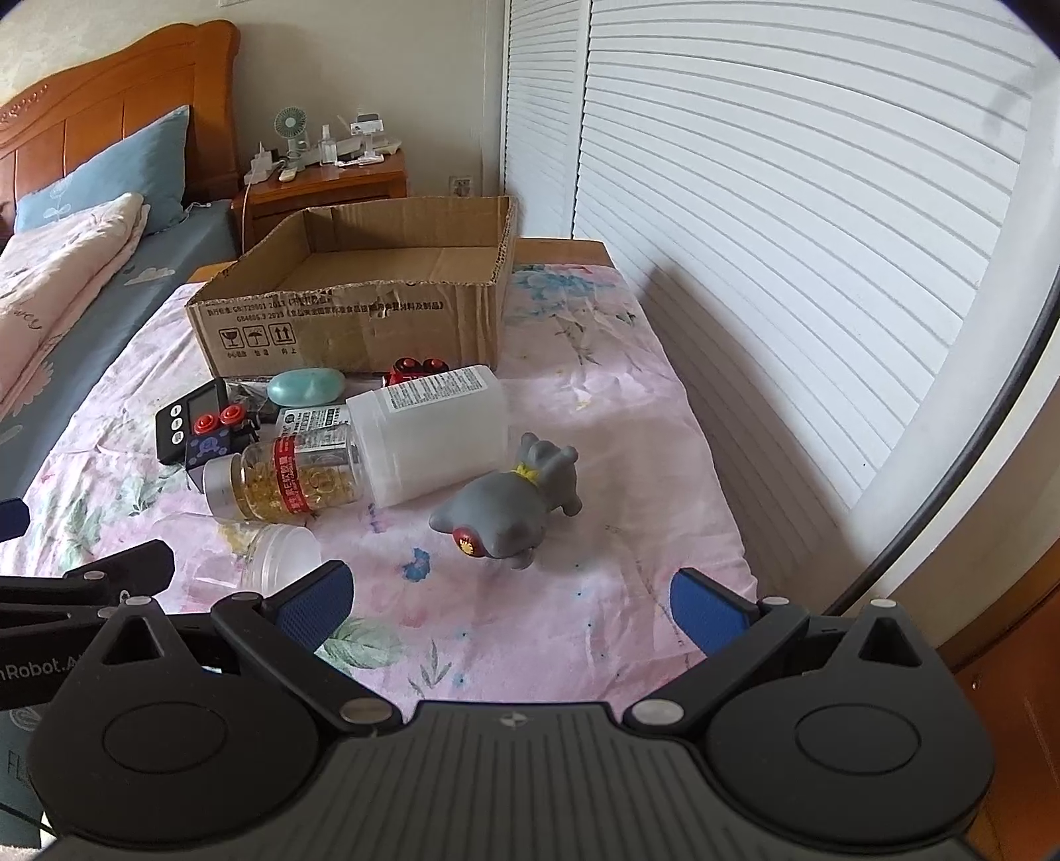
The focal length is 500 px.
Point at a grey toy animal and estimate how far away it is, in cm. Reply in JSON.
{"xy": [517, 504], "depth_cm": 23.6}
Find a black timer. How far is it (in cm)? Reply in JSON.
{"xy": [189, 421], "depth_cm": 31.3}
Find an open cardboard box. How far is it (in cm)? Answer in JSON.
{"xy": [352, 325], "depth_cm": 33.5}
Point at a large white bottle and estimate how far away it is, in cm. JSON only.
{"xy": [438, 431], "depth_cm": 25.6}
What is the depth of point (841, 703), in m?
0.050
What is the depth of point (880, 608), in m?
0.073
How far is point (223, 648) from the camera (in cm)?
7.6
